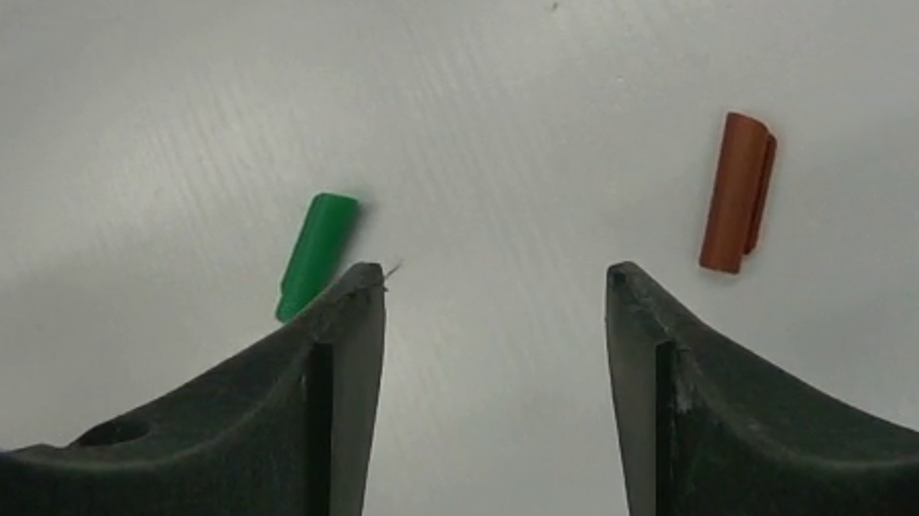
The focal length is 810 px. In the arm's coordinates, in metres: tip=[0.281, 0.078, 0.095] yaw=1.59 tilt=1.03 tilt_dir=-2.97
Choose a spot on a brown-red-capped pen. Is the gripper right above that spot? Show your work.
Brown-red-capped pen: at (749, 144)
Where the gripper would land: (569, 285)
Offset right in the picture ≈ 0.050 m
Offset up in the picture ≈ 0.036 m
Picture right, in the arm's axes = (cos(yaw), sin(yaw)) = (cos(1.59), sin(1.59)) = (-0.019, 1.000)
Picture up, in the arm's axes = (-sin(yaw), cos(yaw)) = (-1.000, -0.019)
Move = offset right * picture right + offset up * picture up = 0.050 * (-0.019, 1.000) + 0.036 * (-1.000, -0.019) = (-0.037, 0.049) m
Goal = tip + move = (0.281, 0.078) + (-0.037, 0.049) = (0.244, 0.127) m
Distance to move = sqrt((-0.037)^2 + 0.049^2) = 0.061 m
Lined up (within 0.02 m)? 0.061 >= 0.02, so no
